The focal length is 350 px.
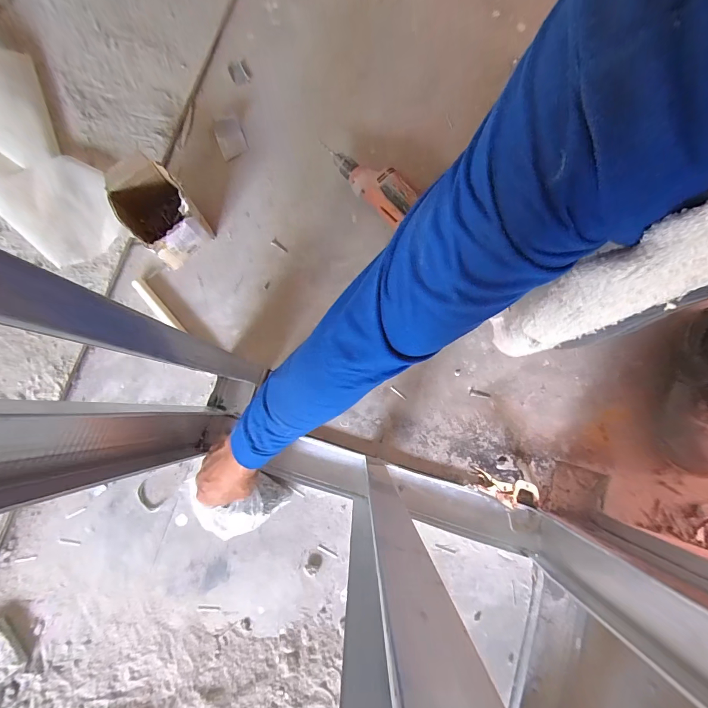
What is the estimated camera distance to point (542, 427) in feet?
1.999

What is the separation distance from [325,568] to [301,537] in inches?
2.41

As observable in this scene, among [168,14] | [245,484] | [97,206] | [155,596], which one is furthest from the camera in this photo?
[168,14]

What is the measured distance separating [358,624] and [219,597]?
47.0 cm

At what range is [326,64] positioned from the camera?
0.784 m

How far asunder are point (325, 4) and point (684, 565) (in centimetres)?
116.6

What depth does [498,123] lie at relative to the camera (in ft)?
0.586

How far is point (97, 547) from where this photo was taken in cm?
57.6

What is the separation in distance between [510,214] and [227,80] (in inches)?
31.51

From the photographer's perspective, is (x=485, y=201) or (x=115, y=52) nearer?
(x=485, y=201)

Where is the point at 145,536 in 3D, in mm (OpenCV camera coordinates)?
(-346, 302, 584)

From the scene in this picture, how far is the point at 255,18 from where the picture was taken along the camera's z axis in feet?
2.367

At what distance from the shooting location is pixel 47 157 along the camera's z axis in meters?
0.669

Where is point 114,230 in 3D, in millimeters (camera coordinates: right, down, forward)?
(-442, -228, 650)

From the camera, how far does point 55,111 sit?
27.11 inches

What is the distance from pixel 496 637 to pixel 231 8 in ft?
4.084

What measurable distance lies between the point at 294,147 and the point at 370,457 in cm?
61.9

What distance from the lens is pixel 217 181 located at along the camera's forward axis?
0.668 m

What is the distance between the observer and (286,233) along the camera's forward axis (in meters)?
0.675

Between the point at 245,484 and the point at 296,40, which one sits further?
the point at 296,40

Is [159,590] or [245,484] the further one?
[159,590]

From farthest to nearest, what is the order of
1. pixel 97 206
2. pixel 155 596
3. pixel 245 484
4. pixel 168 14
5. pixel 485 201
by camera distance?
pixel 168 14 → pixel 97 206 → pixel 155 596 → pixel 245 484 → pixel 485 201

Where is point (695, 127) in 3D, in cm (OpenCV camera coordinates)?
(12.5, -8.3, 12.9)
